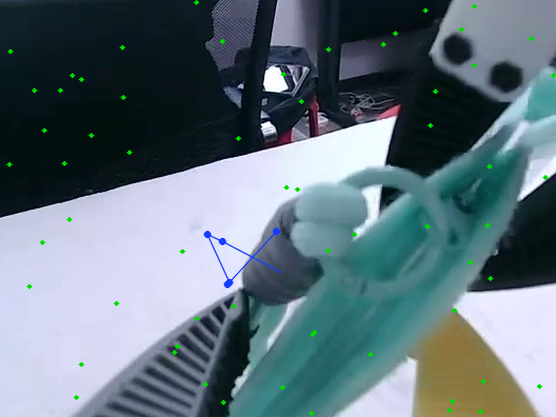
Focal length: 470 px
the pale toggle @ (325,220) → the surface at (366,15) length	223.9 centimetres.
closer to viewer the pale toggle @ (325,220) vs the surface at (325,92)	The pale toggle @ (325,220).
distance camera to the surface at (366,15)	212.7 centimetres.
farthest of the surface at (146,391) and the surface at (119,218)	The surface at (119,218).
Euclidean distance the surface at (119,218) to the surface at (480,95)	40.8 centimetres.
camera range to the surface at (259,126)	87.9 centimetres.
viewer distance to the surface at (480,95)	10.2 centimetres.
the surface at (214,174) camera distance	51.4 centimetres.
